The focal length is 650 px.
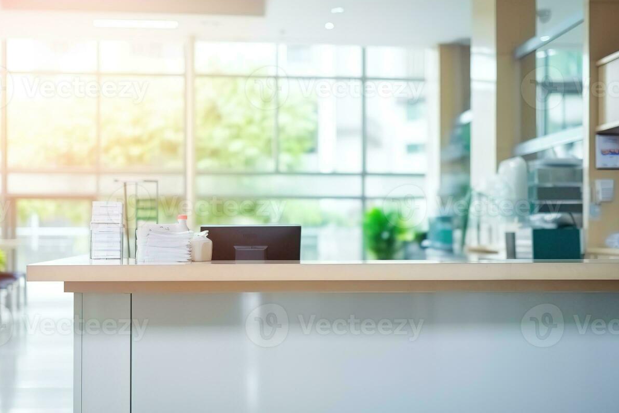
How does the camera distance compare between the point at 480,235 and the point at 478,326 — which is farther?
the point at 480,235

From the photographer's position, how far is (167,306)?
10.1ft

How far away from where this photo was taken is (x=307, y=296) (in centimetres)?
308

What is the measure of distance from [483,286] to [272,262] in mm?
1028

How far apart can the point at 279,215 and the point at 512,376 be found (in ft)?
24.0

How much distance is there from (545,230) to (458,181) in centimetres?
586

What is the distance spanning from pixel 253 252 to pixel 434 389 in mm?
1125

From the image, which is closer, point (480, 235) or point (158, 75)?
point (480, 235)

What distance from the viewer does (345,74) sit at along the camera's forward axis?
1053 cm

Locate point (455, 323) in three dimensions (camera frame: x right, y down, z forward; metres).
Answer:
(0.70, 0.56, 3.09)

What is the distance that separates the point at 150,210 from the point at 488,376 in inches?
290

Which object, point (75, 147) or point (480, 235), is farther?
point (75, 147)

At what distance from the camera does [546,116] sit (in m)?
6.46

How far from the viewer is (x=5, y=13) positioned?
8.40 meters

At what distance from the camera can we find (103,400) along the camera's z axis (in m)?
3.03

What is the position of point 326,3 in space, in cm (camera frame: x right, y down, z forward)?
(21, -250, 806)

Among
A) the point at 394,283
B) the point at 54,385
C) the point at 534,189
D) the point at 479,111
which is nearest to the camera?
the point at 394,283

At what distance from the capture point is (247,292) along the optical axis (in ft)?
10.1

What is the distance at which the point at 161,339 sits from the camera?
3.07 metres

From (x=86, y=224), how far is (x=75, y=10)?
3529 millimetres

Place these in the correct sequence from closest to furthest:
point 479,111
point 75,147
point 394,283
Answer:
point 394,283, point 479,111, point 75,147

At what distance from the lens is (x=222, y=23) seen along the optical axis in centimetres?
888

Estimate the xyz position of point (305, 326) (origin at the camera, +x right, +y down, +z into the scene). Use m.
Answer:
(-0.02, 0.57, 3.08)
